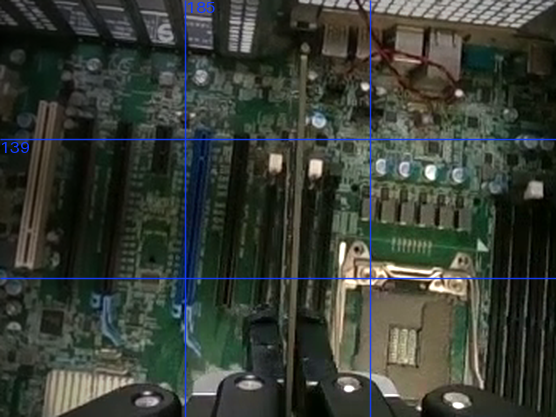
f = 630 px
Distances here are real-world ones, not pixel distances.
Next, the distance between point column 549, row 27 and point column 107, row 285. Around 24.9 cm
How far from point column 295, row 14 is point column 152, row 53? Around 8.1 cm
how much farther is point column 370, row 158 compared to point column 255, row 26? Around 6.0 cm
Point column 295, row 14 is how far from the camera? Around 31.2 cm
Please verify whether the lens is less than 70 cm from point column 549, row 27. Yes
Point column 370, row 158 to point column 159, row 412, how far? Around 25.6 cm
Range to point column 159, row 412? Around 10.0 cm
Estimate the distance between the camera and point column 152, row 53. Around 33.2 cm
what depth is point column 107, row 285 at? Around 31.3 cm
